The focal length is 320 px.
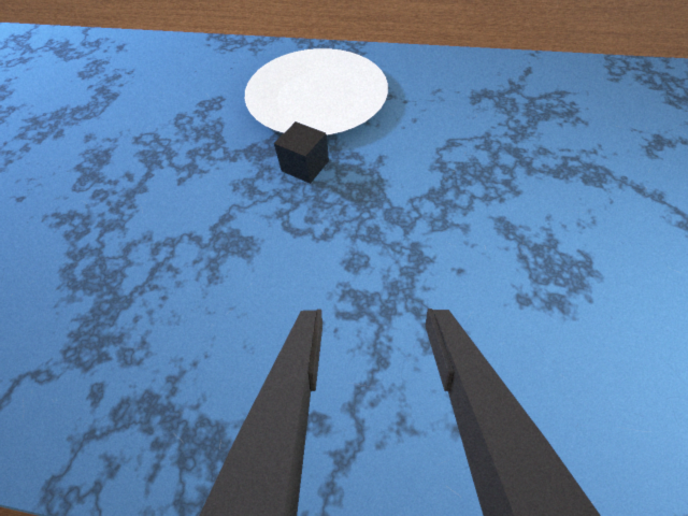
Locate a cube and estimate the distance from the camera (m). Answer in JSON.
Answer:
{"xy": [302, 152], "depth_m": 0.414}

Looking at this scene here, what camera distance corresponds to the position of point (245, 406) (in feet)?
1.025

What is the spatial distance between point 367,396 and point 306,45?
64.9cm

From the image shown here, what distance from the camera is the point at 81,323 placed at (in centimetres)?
36.0

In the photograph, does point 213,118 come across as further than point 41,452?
Yes

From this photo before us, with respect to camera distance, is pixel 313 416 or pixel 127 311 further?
pixel 127 311

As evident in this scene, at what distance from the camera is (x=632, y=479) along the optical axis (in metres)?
0.275

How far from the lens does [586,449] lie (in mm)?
287

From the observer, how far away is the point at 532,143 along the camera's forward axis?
48.1cm

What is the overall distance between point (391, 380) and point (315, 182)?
0.280 m

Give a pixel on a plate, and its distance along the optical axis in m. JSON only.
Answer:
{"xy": [316, 90], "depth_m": 0.554}

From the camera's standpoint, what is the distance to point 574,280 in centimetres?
36.8

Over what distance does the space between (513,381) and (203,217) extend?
1.351 ft

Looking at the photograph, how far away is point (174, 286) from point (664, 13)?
291.8 centimetres

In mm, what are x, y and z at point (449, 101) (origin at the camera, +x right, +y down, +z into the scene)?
(177, -261, 536)

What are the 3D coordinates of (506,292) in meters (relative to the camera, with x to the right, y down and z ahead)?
(0.184, 0.040, 0.363)

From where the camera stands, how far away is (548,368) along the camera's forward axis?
322 mm

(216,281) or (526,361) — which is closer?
(526,361)

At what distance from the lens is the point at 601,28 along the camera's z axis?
1.796 metres
